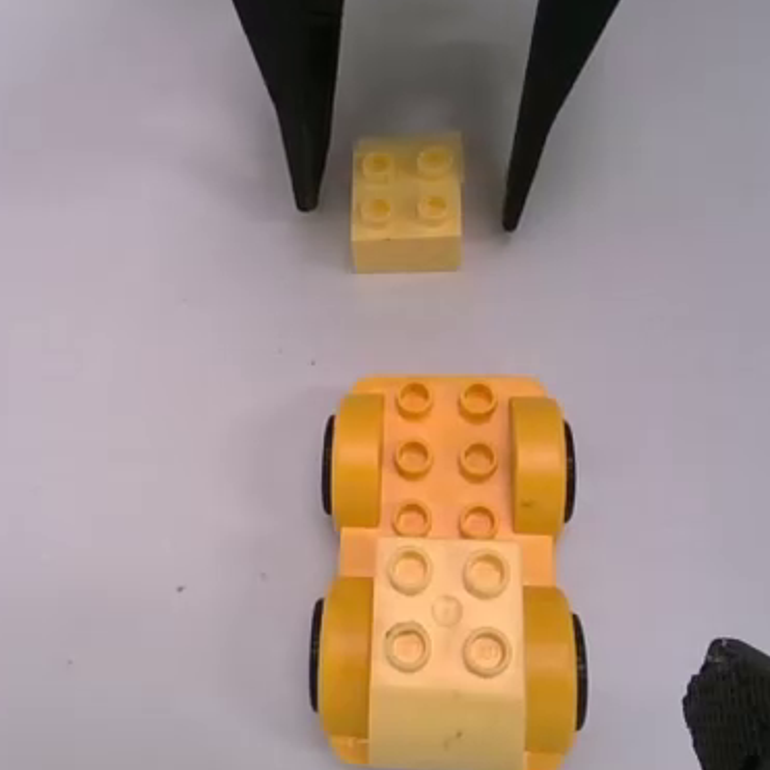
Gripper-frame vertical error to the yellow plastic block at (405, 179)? In the gripper's own frame, the vertical correction needed to align with the yellow plastic block at (405, 179) is 2.3 cm up.
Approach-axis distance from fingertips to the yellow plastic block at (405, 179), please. The yellow plastic block at (405, 179) is 17.4 cm ahead.
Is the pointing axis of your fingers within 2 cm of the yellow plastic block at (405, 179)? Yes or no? no
